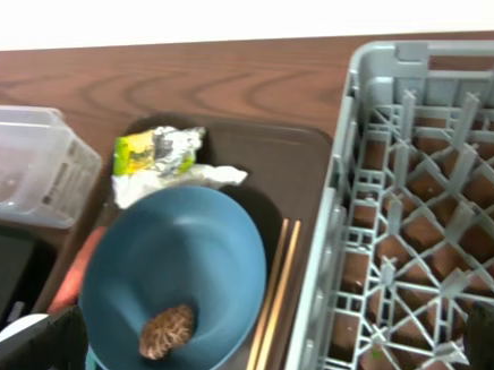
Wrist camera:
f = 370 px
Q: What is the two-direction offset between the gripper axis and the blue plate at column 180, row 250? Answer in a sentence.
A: The in-plane displacement from the gripper axis to the blue plate at column 180, row 250 amounts to 11.5 cm left and 15.6 cm down.
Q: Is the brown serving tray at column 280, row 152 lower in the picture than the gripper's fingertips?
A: No.
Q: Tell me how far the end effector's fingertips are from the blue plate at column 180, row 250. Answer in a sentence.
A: From the end effector fingertips to the blue plate at column 180, row 250 it is 34.7 cm.
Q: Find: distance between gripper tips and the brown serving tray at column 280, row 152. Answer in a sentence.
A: The gap from the gripper tips to the brown serving tray is around 36.7 cm.
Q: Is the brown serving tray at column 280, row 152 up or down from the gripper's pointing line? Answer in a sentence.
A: To aim directly at the brown serving tray at column 280, row 152, the end effector must shift, in its own frame, down.
